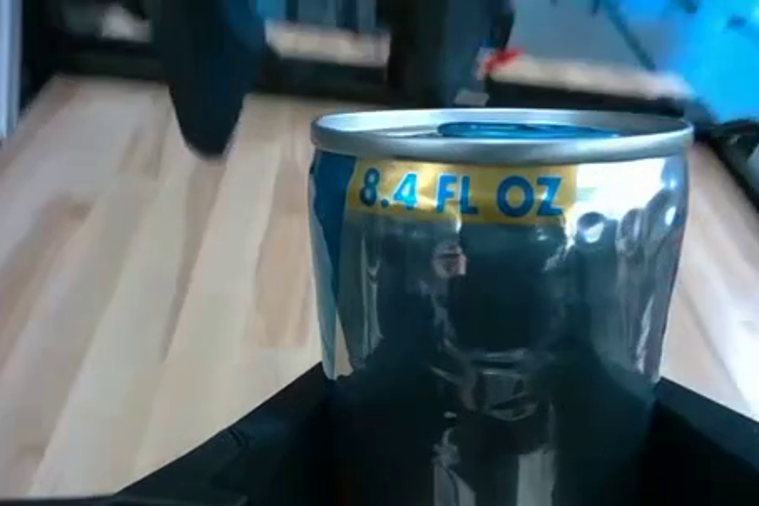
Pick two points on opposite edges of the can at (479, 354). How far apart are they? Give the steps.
Actual size ~ 4.9 cm
Endpoints: (323, 354), (661, 354)
Size in the image = 661 - 323 = 338 px
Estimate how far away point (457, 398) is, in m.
0.069
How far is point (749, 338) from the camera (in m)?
0.440
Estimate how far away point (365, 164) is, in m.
0.066
